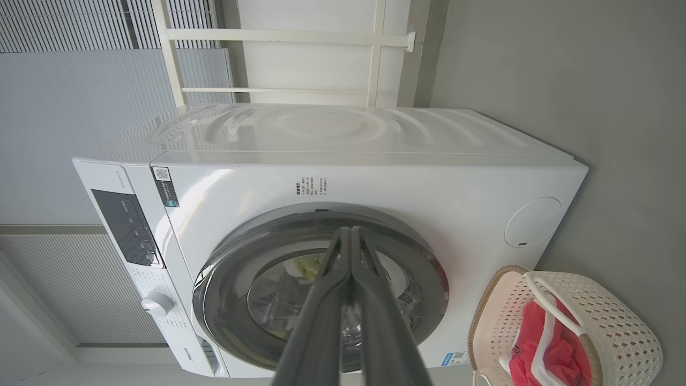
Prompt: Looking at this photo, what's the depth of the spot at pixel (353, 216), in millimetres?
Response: From the lens, the spot at pixel (353, 216) is about 372 millimetres away.

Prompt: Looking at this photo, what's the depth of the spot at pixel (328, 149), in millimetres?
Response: From the lens, the spot at pixel (328, 149) is about 405 millimetres away.

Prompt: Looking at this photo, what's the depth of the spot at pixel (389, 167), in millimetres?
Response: From the lens, the spot at pixel (389, 167) is about 375 millimetres away.

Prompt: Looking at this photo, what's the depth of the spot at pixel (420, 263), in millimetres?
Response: From the lens, the spot at pixel (420, 263) is about 425 millimetres away.

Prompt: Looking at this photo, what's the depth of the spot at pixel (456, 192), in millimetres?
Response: From the lens, the spot at pixel (456, 192) is about 406 millimetres away.

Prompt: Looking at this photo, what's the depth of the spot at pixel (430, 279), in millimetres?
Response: From the lens, the spot at pixel (430, 279) is about 451 millimetres away.

